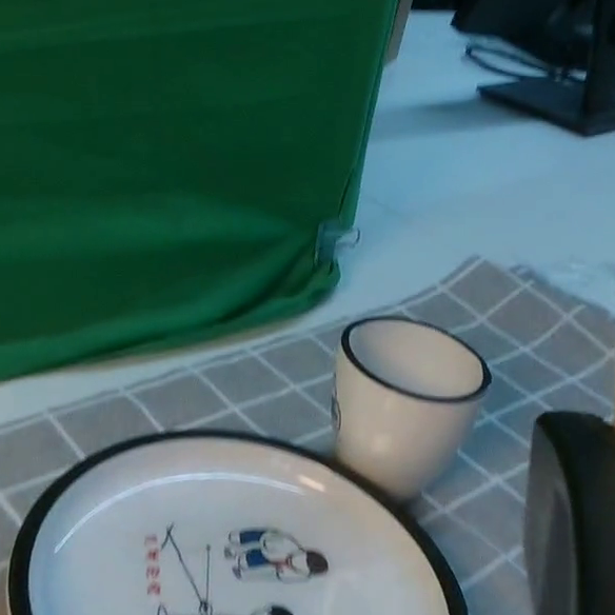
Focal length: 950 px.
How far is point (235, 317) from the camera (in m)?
0.615
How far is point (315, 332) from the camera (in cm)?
62.7
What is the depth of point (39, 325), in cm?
51.9
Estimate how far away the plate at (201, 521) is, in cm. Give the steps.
Real span ~ 17.7 cm
Edge pixels: (23, 523), (414, 523)
Span in the image = 414 - 23 = 391 px
Distance = focal length * real span / span in the image = 950 * 17.7 / 391 = 43.0 cm
